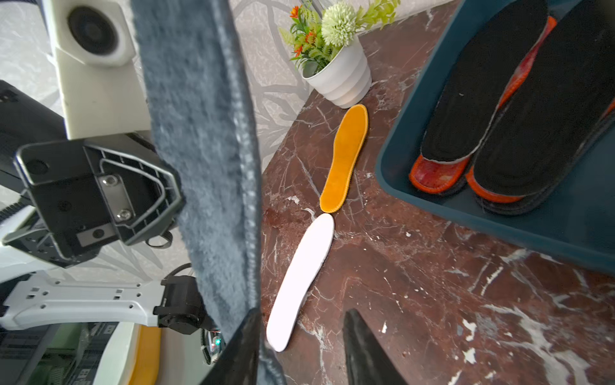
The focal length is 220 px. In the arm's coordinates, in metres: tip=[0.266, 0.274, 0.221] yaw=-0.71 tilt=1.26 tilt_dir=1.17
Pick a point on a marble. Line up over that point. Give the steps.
Marble: pixel (475, 310)
Where the gripper would land: (446, 355)
Gap right in the picture: about 0.039 m
Gap up in the picture: about 0.032 m
Picture right, in the arm's axes = (cos(yaw), sin(yaw)) = (cos(-0.71), sin(-0.71)) = (0.758, -0.652)
Picture up, in the arm's axes = (-sin(yaw), cos(yaw)) = (0.652, 0.758)
Move = gap right * picture right + gap up * picture up = 0.039 * (0.758, -0.652) + 0.032 * (0.652, 0.758) = (0.050, -0.001) m
Target = tip + move = (0.266, 0.274) + (0.050, -0.001) = (0.316, 0.273) m
Distance to move = sqrt(0.050^2 + (-0.001)^2) = 0.050 m
Lined up already (within 0.02 m)? 0.050 >= 0.02, so no
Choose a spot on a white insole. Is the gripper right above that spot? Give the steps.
White insole: pixel (312, 249)
Where the gripper would land: (446, 355)
Gap right in the picture: about -0.161 m
Gap up in the picture: about 0.153 m
Picture right, in the arm's axes = (cos(yaw), sin(yaw)) = (cos(-0.71), sin(-0.71)) = (0.758, -0.652)
Picture up, in the arm's axes = (-sin(yaw), cos(yaw)) = (0.652, 0.758)
Move = gap right * picture right + gap up * picture up = -0.161 * (0.758, -0.652) + 0.153 * (0.652, 0.758) = (-0.022, 0.221) m
Target = tip + move = (0.266, 0.274) + (-0.022, 0.221) = (0.244, 0.495) m
Distance to move = sqrt((-0.022)^2 + 0.221^2) = 0.222 m
Lined up (within 0.02 m)? 0.222 >= 0.02, so no
